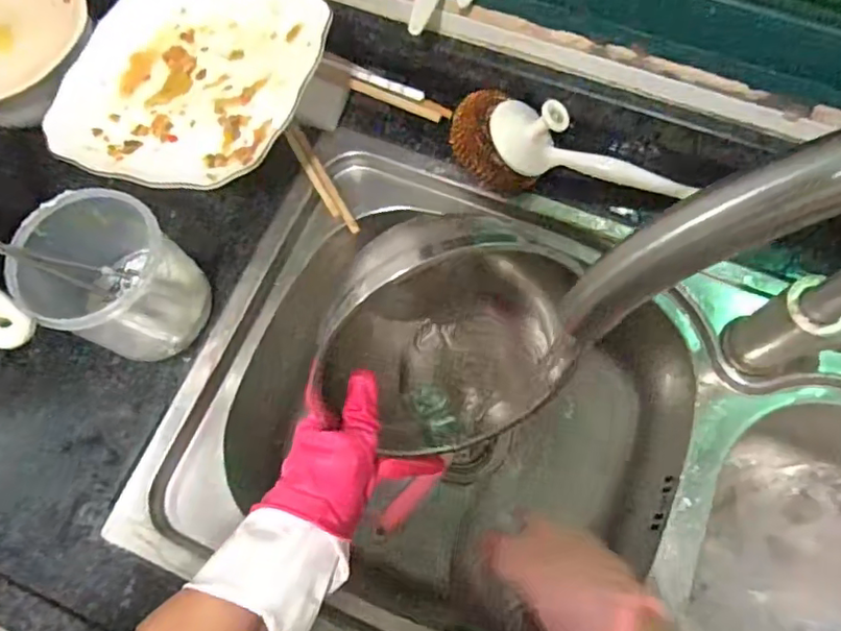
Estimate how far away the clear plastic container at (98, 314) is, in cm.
45.6
